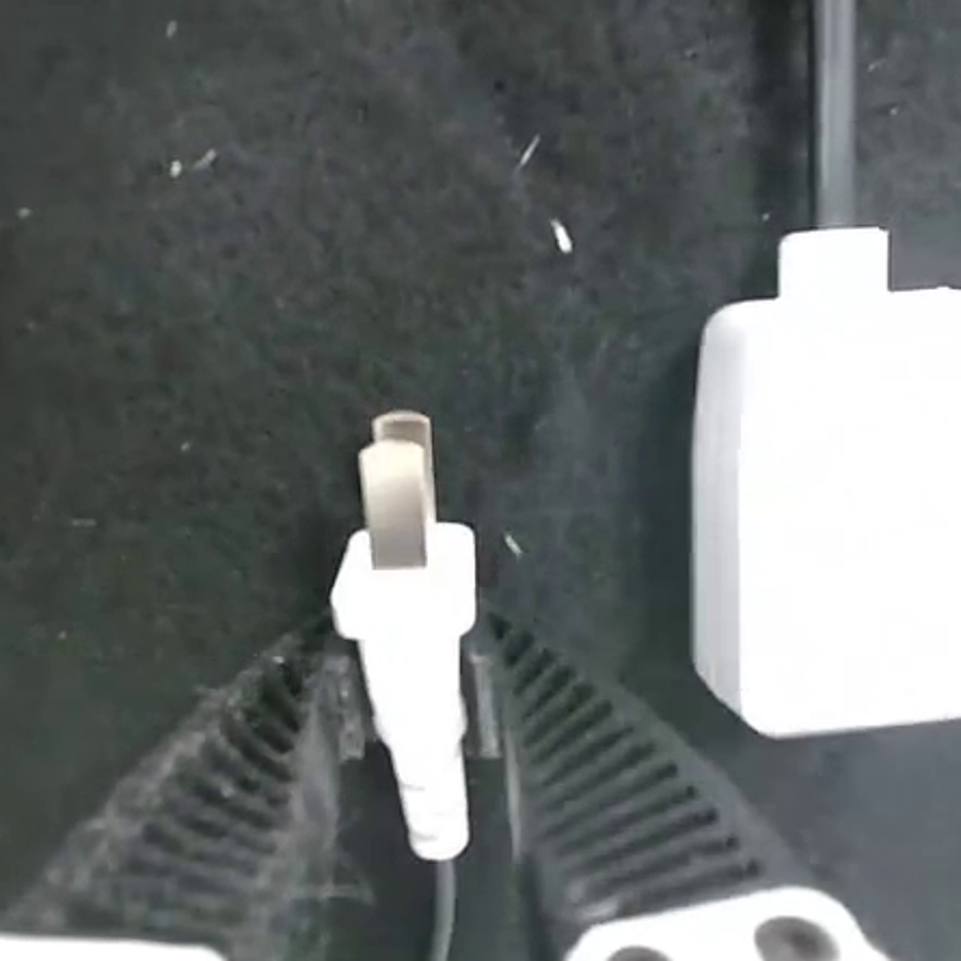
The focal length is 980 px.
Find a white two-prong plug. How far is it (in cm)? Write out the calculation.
Pixel: (402, 586)
Endpoints: (340, 637), (463, 637)
Size in pixels = 463 − 340 = 123 px
Actual size ≈ 1.4 cm
Depth = focal length × actual size / size in pixels = 980 × 1.4 / 123 = 11.2 cm
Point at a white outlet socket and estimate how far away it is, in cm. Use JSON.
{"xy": [845, 517], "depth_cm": 10.8}
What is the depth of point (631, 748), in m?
0.099
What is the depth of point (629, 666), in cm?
12.7
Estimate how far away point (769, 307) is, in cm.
10.9
